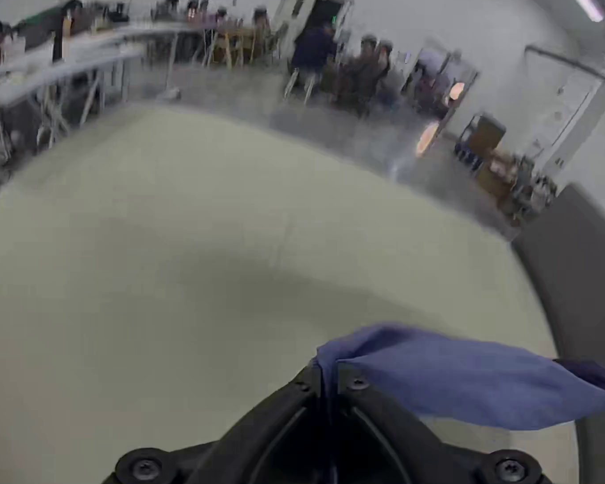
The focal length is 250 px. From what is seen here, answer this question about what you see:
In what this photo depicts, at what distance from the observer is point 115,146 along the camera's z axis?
604mm

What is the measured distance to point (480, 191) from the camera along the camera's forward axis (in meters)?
3.42

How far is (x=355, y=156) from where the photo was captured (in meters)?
2.34

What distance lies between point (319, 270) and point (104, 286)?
0.42 metres

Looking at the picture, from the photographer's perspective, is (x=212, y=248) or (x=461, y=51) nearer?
(x=212, y=248)

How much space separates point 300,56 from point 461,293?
3242mm

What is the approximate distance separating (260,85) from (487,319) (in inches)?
146.92

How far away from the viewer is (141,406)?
0.824ft

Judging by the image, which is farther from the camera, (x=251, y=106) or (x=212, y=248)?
(x=251, y=106)

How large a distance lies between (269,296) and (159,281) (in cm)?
19.8

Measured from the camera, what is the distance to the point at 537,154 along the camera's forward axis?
185.16 inches

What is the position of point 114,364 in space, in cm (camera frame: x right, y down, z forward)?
(-28.0, 17.1, 27.5)

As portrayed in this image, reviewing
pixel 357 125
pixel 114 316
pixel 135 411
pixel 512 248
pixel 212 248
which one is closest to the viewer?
pixel 135 411

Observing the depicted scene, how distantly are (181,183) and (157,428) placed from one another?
52.5 centimetres

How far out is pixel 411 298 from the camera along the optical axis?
545 mm

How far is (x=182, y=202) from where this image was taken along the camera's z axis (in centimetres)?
53.7

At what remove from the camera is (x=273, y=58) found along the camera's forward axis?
4735mm

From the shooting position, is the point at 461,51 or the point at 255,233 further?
the point at 461,51

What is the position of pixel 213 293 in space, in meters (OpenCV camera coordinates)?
(-0.154, 0.087, 0.412)

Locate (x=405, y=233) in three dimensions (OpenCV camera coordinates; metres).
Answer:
(0.313, -0.029, 0.729)

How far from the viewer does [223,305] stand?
1.322 feet

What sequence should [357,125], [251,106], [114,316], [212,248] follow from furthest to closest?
[357,125]
[251,106]
[212,248]
[114,316]

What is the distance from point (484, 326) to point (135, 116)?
4.434 ft
